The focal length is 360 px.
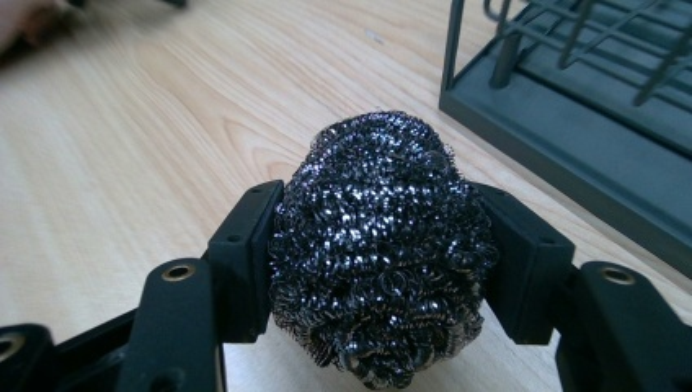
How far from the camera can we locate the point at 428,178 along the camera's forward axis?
7.5 cm

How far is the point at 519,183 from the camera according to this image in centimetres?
15.8

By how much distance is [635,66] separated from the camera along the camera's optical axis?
0.147 meters

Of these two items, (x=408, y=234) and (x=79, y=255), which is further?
(x=79, y=255)

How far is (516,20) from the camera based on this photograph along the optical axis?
170 mm

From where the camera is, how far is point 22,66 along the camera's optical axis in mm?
260

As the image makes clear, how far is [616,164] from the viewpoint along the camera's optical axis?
137mm

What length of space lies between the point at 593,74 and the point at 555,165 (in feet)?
0.147

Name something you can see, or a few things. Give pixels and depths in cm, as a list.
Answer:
- basket [570,105]: 15.1 cm
- dark steel wool scrubber [382,245]: 6.9 cm

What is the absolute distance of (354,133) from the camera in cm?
9.0

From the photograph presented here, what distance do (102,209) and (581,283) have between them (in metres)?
0.202

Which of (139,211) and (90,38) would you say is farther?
(90,38)

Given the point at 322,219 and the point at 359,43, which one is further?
the point at 359,43

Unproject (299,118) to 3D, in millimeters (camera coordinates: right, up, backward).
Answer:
(-25, 43, -196)

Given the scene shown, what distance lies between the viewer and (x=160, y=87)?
22.7 centimetres

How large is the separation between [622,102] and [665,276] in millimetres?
70

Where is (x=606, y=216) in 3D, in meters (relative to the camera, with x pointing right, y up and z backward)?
(0.104, -0.008, -0.141)

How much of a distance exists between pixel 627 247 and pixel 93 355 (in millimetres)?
171
